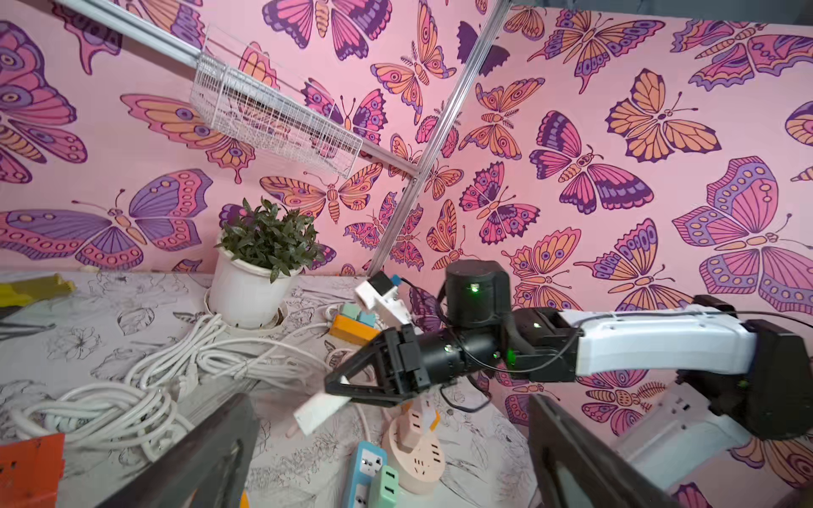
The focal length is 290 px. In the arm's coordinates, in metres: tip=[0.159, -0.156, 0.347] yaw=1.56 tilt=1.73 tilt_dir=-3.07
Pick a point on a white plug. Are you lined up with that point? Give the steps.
White plug: pixel (318, 408)
Spot straight below the gripper: below the image
Gap right in the image ≈ -0.002 m
Gap up in the image ≈ 0.161 m
Image right, in the arm's axes = (cos(yaw), sin(yaw)) = (cos(1.56), sin(1.56)) = (0.011, 1.000)
Image up, in the arm's axes = (-sin(yaw), cos(yaw)) = (-1.000, 0.011)
Move = gap right · image right + gap up · image up = -0.002 · (0.011, 1.000) + 0.161 · (-1.000, 0.011) = (-0.161, 0.000) m
New position = tip + move = (0.159, -0.156) + (-0.161, 0.000) = (-0.002, -0.156) m
Length of the move = √((-0.161)² + 0.000²) = 0.161 m
Lined up (within 0.02 m)? 0.161 ≥ 0.02, so no
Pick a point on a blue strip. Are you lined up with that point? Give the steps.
Blue strip: pixel (365, 480)
Spot straight below the gripper: below the image
Gap right in the image ≈ 0.105 m
Gap up in the image ≈ 0.212 m
Image right, in the arm's axes = (cos(yaw), sin(yaw)) = (cos(1.56), sin(1.56)) = (0.011, 1.000)
Image up, in the arm's axes = (-sin(yaw), cos(yaw)) = (-1.000, 0.011)
Move = gap right · image right + gap up · image up = 0.105 · (0.011, 1.000) + 0.212 · (-1.000, 0.011) = (-0.211, 0.107) m
New position = tip + move = (0.159, -0.156) + (-0.211, 0.107) = (-0.052, -0.049) m
Length of the move = √((-0.211)² + 0.107²) = 0.237 m
Lined up (within 0.02 m)? 0.237 ≥ 0.02, so no
